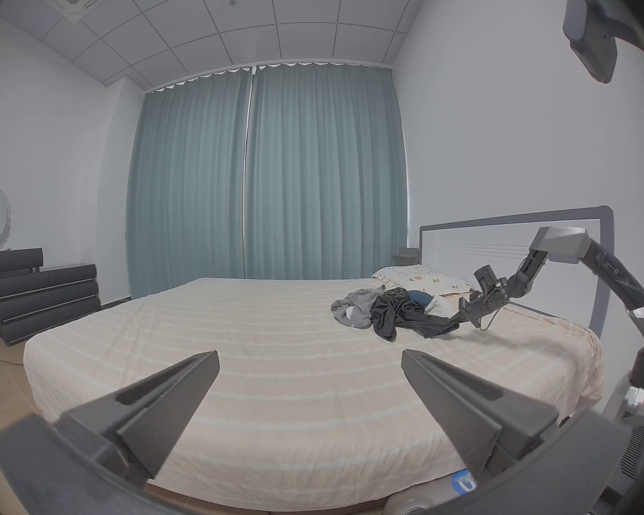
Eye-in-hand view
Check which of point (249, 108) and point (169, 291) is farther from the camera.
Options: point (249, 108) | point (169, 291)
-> point (249, 108)
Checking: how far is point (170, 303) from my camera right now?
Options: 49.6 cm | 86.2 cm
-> 86.2 cm
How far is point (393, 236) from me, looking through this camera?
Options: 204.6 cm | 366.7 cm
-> 204.6 cm
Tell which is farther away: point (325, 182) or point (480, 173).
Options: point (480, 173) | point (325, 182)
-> point (325, 182)
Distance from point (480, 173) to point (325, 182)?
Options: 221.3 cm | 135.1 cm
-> 135.1 cm
